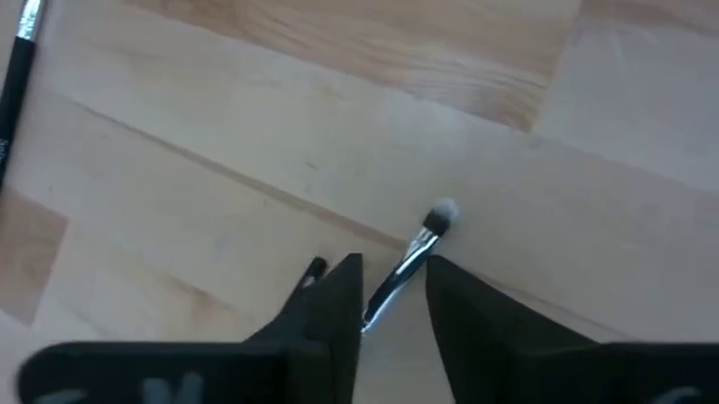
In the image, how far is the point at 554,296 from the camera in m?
0.098

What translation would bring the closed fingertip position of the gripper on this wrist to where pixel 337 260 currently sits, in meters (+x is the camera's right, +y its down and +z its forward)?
(-0.017, -0.001, 0.002)

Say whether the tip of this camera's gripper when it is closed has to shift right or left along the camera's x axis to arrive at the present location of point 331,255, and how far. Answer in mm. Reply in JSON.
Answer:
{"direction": "left", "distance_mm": 19}

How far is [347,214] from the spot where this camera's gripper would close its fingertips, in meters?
0.021

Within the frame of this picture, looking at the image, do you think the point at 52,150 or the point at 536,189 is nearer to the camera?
the point at 536,189

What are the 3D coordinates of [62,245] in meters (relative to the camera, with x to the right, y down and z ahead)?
(-0.110, 0.015, 0.133)

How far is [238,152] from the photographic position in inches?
4.72

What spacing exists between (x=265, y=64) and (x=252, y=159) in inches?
1.25

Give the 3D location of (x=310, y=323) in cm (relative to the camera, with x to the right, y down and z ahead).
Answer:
(-0.9, 2.1, 6.4)

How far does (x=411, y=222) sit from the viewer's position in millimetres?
107

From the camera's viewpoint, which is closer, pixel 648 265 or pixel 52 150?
pixel 648 265

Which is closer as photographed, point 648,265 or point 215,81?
point 648,265

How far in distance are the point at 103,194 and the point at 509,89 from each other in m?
0.141

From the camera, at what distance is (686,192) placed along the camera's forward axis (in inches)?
3.64

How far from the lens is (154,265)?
125 mm

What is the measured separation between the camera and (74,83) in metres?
0.136

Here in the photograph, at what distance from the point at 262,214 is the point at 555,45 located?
0.100 metres

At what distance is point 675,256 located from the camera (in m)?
0.092

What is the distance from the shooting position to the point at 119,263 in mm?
128

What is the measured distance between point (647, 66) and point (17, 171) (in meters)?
0.215

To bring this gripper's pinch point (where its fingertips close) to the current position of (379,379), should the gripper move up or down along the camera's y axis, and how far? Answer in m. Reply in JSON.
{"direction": "down", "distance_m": 0.033}

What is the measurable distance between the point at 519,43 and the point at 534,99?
0.055 feet

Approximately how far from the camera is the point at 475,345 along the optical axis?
71 mm

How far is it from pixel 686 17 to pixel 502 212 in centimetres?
6.9

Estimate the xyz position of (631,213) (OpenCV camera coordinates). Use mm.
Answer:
(71, 3, 95)
